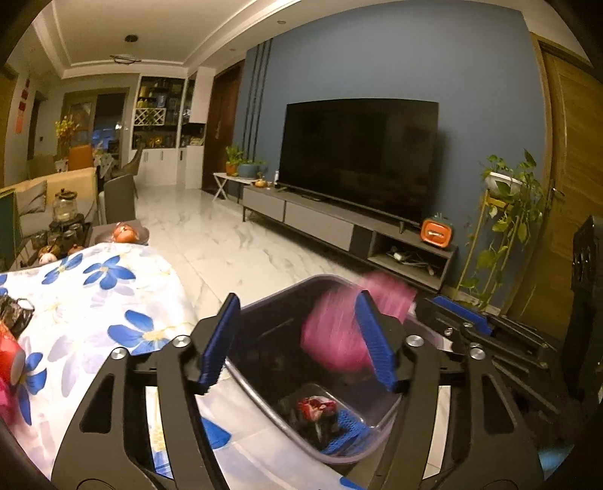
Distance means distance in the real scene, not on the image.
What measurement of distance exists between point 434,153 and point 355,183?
64.7 cm

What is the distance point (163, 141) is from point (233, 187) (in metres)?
2.334

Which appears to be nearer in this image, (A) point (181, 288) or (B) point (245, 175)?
(A) point (181, 288)

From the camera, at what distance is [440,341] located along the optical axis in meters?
0.240

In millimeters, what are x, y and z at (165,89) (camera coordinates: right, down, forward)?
(-2713, -3085, 3307)

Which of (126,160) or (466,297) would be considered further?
(126,160)

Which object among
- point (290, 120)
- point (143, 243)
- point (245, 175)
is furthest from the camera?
point (245, 175)

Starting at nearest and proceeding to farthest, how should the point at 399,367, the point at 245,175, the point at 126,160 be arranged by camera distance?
the point at 399,367 → the point at 245,175 → the point at 126,160

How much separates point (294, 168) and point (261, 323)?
195.0 cm

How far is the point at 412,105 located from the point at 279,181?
1464 mm

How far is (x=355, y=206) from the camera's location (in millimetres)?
1849

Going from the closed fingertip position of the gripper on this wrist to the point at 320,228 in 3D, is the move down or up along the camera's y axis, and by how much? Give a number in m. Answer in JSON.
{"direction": "up", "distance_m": 0.124}

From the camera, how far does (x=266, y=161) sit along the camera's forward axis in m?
2.600

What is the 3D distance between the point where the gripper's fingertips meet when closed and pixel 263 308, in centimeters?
19.5

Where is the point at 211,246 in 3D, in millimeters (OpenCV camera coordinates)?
(-715, 43, 1774)

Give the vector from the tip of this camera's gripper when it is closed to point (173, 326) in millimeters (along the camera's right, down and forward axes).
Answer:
(-139, 60, 85)

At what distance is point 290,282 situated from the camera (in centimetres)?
141.7

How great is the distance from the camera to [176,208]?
104.45 inches

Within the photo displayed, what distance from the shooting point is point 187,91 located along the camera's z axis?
3.555 meters

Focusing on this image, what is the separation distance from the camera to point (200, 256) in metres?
1.594

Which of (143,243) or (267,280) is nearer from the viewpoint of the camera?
(143,243)

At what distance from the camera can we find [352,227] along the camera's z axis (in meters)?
1.454

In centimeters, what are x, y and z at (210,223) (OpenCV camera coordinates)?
(-91.8, -18.0, 225.2)

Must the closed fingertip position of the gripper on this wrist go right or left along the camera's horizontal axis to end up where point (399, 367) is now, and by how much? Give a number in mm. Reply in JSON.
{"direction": "right", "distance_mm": 35}

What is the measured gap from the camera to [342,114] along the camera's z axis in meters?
1.612

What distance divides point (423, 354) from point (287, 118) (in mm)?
2321

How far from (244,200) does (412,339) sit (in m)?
2.355
